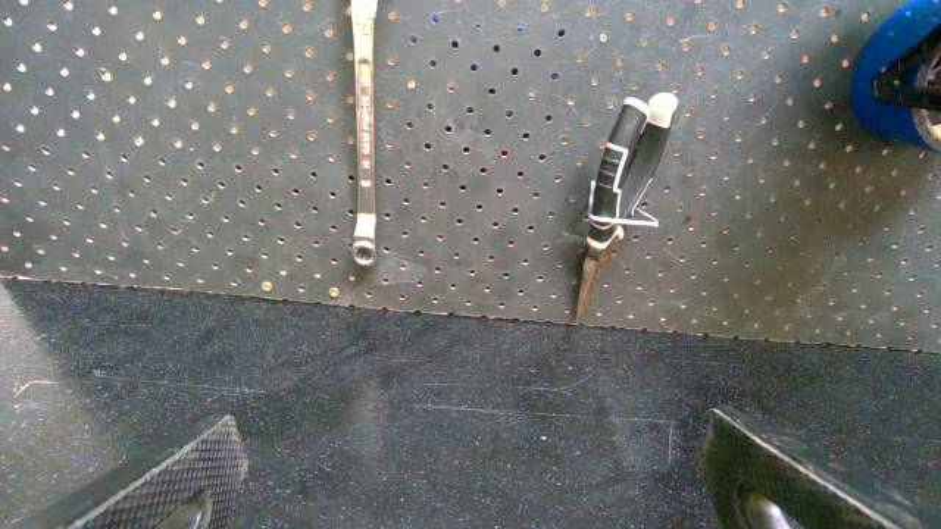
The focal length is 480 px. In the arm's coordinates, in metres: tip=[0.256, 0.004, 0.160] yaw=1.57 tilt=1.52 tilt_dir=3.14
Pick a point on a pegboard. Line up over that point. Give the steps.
Pegboard: pixel (178, 130)
Where the gripper would land: below the picture
Error right in the picture: about -0.198 m
Error up in the picture: about 0.251 m
Picture right, in the arm's axes = (cos(yaw), sin(yaw)) = (cos(1.57), sin(1.57)) = (0.001, 1.000)
Picture up, in the arm's axes = (-sin(yaw), cos(yaw)) = (-1.000, 0.001)
Move = error right * picture right + error up * picture up = -0.198 * (0.001, 1.000) + 0.251 * (-1.000, 0.001) = (-0.251, -0.198) m
New position = tip + move = (0.256, 0.004) + (-0.251, -0.198) = (0.005, -0.194) m
Distance to move = sqrt((-0.251)^2 + (-0.198)^2) = 0.320 m
Lined up before moving (within 0.02 m)? 0.320 >= 0.02, so no
